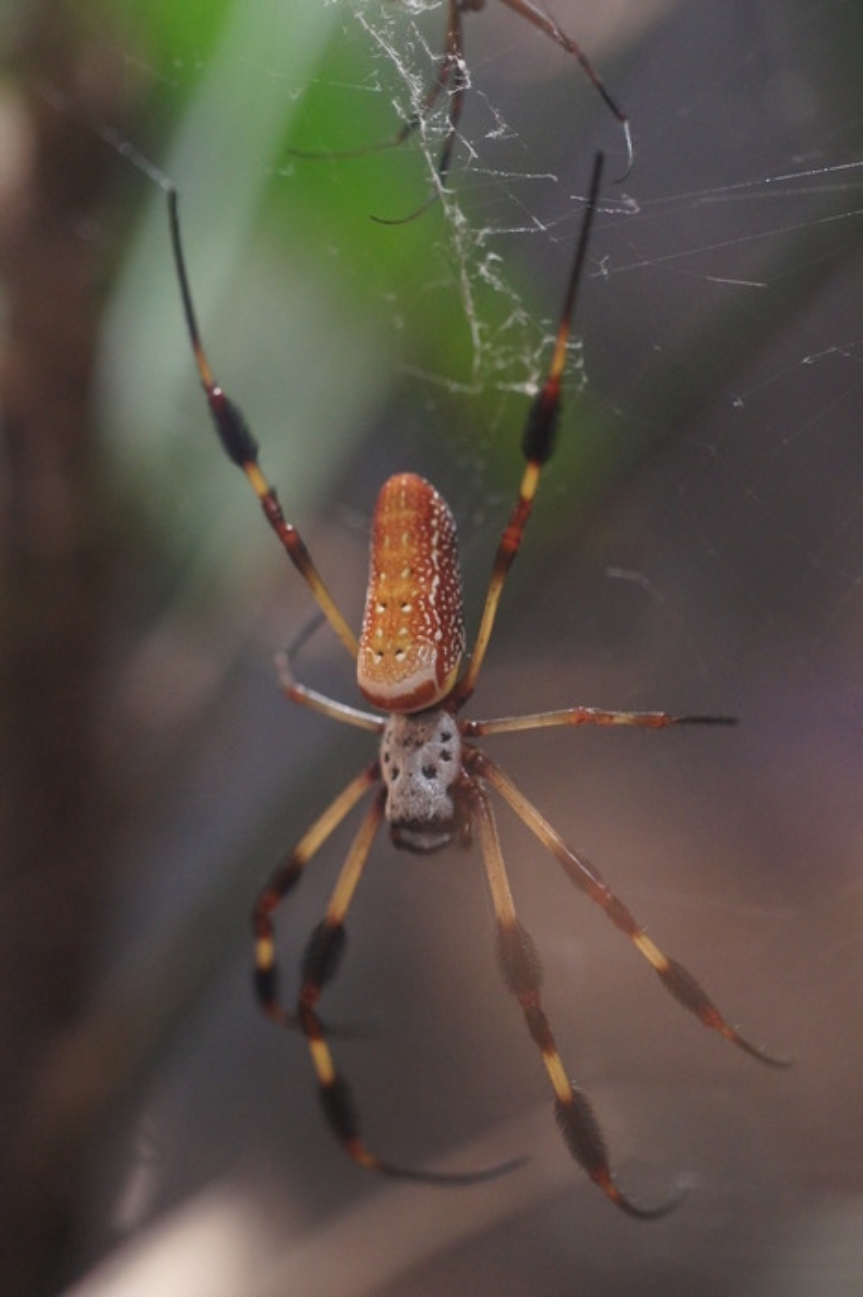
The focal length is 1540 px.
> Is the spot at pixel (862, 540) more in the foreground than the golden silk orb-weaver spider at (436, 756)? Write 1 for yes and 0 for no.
0
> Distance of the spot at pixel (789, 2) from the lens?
132 millimetres
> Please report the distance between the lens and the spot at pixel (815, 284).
138 millimetres
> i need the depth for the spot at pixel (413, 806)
124 millimetres
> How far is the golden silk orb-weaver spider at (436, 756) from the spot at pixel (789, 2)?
71 millimetres
